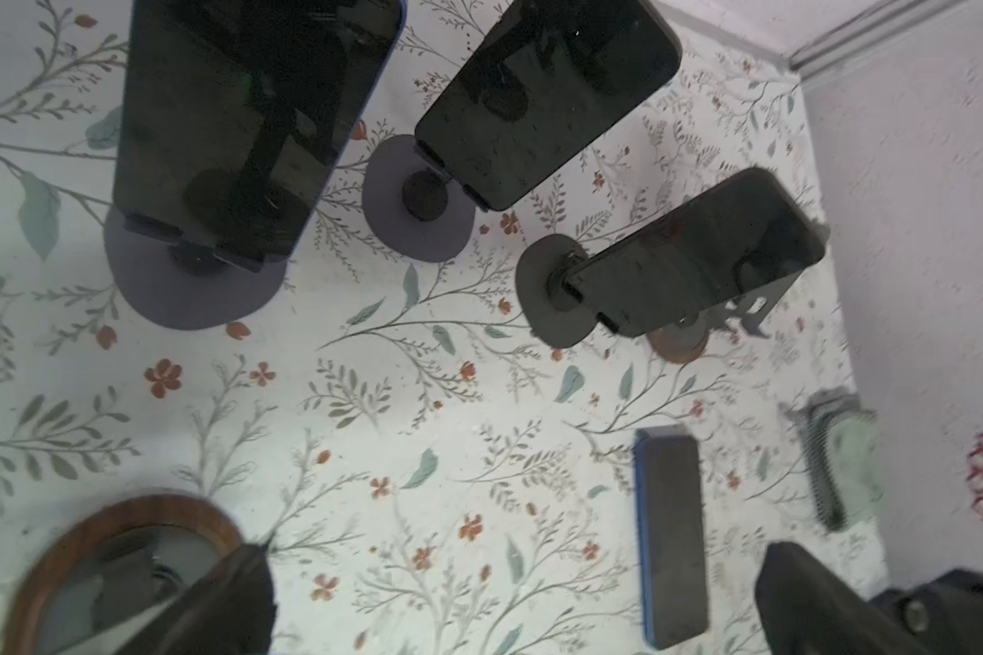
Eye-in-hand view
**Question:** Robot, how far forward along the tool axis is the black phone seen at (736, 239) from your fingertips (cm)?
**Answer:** 21.3

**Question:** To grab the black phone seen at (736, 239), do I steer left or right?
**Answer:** right

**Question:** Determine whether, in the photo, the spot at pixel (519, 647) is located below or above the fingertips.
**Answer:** below

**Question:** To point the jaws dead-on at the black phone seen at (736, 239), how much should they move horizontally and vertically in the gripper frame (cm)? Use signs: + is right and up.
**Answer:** (11.7, -3.2)

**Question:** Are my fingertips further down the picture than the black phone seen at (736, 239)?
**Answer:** yes

